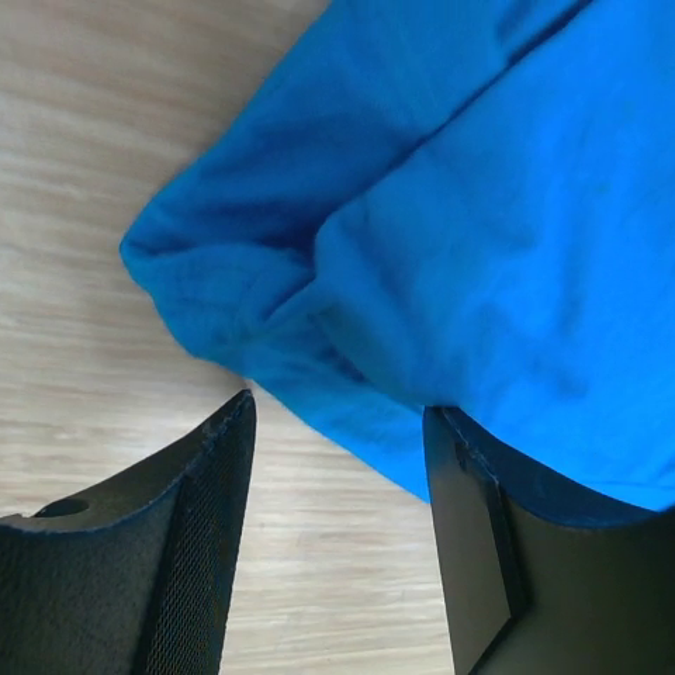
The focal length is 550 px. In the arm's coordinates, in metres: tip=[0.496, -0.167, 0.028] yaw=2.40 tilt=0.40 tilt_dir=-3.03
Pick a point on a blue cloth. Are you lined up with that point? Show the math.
Blue cloth: at (515, 211)
Spot straight below the gripper: (337, 393)
Error right in the picture ≈ 0.043 m
Error up in the picture ≈ 0.050 m
Picture right, in the arm's axes = (cos(yaw), sin(yaw)) = (cos(2.40), sin(2.40)) = (-0.737, 0.675)
Picture up, in the arm's axes = (-sin(yaw), cos(yaw)) = (-0.675, -0.737)
Move = error right · picture right + error up · picture up = 0.043 · (-0.737, 0.675) + 0.050 · (-0.675, -0.737) = (-0.065, -0.008) m
Target = tip + move = (0.496, -0.167) + (-0.065, -0.008) = (0.431, -0.175) m
Distance to move = √((-0.065)² + (-0.008)²) = 0.065 m
Lined up (within 0.02 m)? 0.065 ≥ 0.02, so no
